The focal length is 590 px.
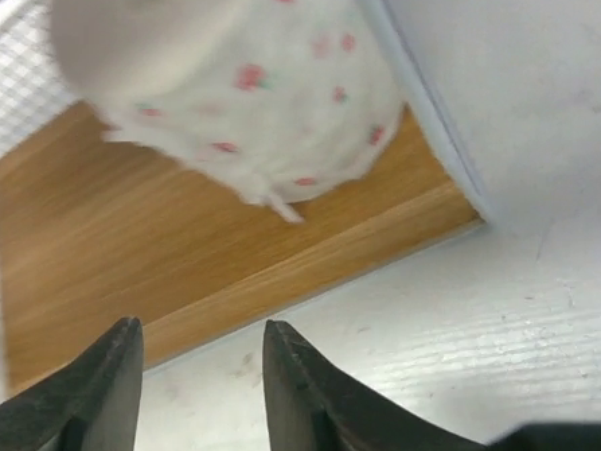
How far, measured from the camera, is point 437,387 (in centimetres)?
24.6

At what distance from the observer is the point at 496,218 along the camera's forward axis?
10.07 inches

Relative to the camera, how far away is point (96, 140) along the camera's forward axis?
0.362 meters

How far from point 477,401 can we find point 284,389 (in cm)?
15.7

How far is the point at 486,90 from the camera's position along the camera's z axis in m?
0.274

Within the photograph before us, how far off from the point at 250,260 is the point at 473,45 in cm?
14.2

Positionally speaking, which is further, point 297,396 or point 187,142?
point 187,142

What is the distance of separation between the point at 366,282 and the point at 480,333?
53 millimetres

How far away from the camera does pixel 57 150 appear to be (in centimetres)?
37.8

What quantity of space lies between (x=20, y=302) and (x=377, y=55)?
0.264 metres

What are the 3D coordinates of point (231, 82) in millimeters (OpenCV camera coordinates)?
(-23, -46, 189)

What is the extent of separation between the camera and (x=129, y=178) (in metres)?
0.339

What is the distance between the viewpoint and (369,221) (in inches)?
10.44

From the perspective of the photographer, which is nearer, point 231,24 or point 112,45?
point 231,24

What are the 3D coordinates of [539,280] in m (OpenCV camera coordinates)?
(0.092, 0.022, 0.242)

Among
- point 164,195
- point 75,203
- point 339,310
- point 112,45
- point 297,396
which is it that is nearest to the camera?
point 297,396

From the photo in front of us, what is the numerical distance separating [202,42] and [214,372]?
6.87 inches

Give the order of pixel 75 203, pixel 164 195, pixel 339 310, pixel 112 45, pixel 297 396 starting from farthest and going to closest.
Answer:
pixel 75 203 > pixel 164 195 > pixel 339 310 > pixel 112 45 > pixel 297 396

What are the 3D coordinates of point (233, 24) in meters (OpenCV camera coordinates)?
(-0.020, -0.059, 0.176)

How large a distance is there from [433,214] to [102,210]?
0.641 feet

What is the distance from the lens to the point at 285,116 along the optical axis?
217 mm

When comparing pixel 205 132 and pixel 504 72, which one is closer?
pixel 205 132

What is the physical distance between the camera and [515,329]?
0.241 m
